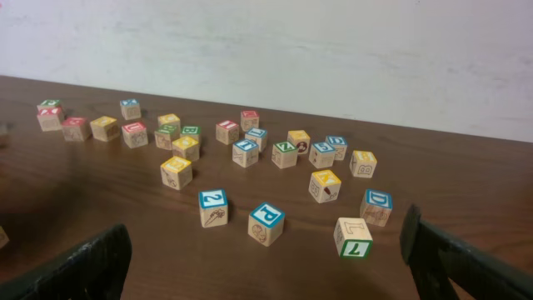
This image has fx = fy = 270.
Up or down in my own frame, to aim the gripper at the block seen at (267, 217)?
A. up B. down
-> B.
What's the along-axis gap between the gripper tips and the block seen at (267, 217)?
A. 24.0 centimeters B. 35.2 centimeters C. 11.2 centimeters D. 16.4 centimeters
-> D.
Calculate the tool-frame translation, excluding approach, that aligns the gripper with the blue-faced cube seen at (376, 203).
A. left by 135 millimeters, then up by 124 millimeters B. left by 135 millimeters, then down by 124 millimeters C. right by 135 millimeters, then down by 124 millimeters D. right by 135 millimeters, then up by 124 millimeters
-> C.
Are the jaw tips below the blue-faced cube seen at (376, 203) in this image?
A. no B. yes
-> B.
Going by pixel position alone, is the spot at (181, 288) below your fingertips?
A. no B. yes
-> B.
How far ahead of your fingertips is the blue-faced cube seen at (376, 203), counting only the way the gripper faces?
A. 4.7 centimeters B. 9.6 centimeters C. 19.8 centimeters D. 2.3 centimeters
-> C.
